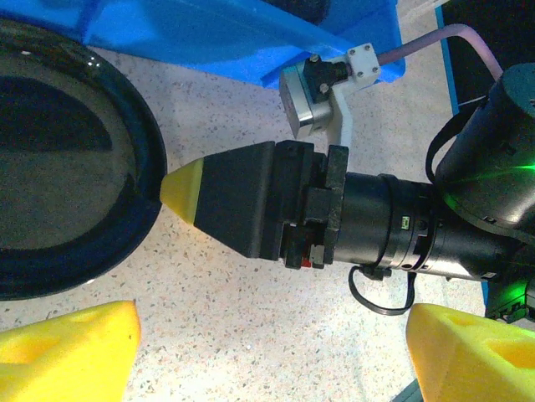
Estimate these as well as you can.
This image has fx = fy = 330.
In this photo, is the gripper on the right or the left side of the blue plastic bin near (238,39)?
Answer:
Right
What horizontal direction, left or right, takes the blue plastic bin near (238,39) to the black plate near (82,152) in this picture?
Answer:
Left
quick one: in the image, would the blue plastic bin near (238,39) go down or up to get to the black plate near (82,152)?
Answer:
Down
